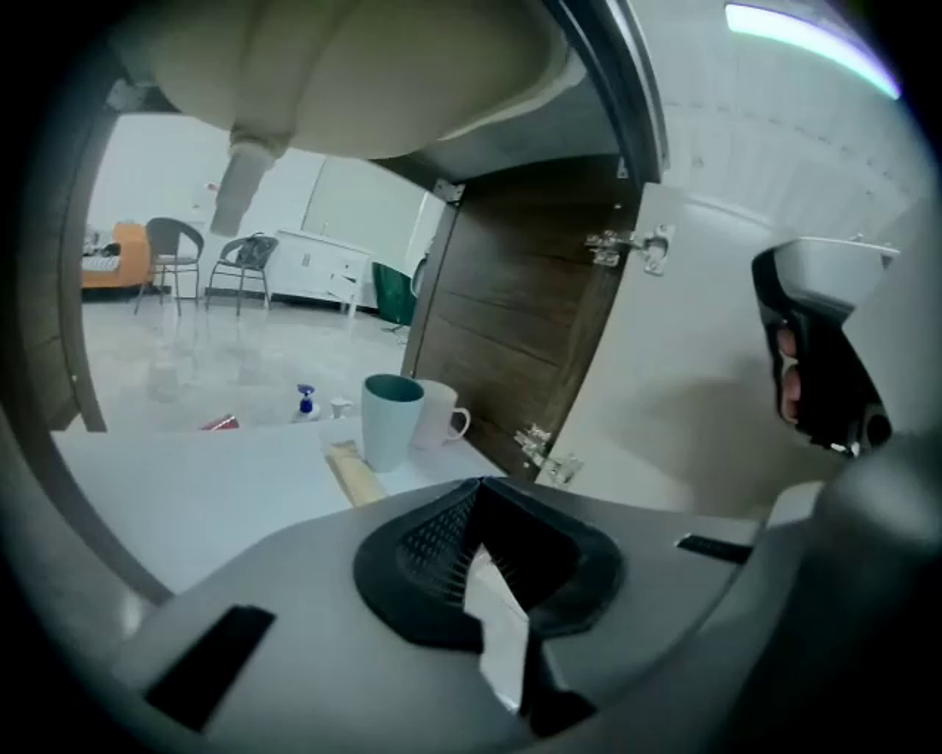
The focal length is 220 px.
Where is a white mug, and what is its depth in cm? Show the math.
Position in the image: (433, 430)
Endpoints: (440, 445), (445, 385)
Size in the image = √((445 - 440)² + (445 - 385)²) = 60 px
True size ≈ 10.1 cm
Depth = focal length × true size / size in the image = 220 × 10.1 / 60 = 37.0 cm
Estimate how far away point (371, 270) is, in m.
2.695
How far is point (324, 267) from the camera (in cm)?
193.3
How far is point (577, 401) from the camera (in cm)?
25.2
